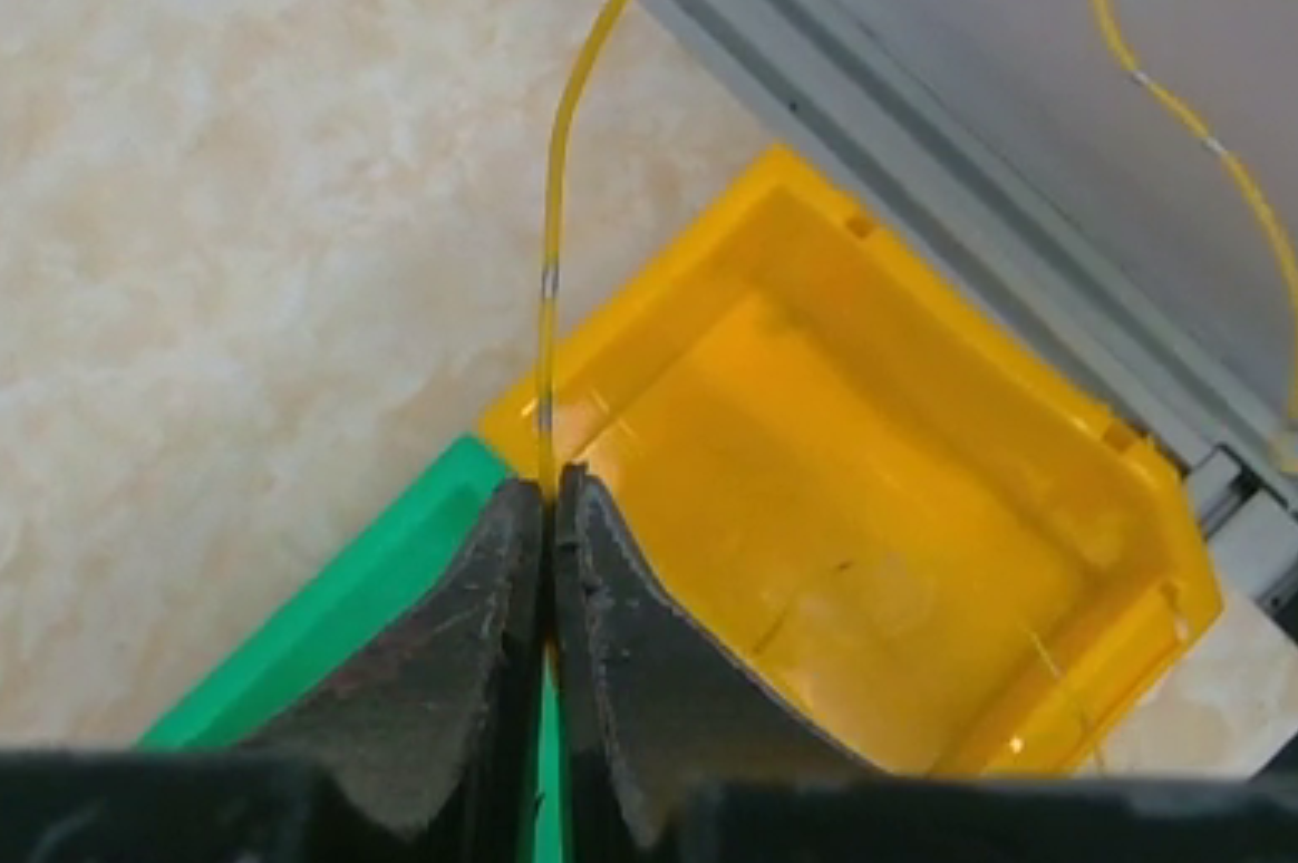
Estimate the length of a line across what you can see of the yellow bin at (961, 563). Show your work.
Real size ≈ 18.1 cm
Edge pixels: (632, 278), (1127, 708)
Apparent size = √((1127 - 632)² + (708 - 278)²) = 656 px
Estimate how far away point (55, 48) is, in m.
0.496
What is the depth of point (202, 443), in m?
0.442
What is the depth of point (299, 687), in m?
0.353
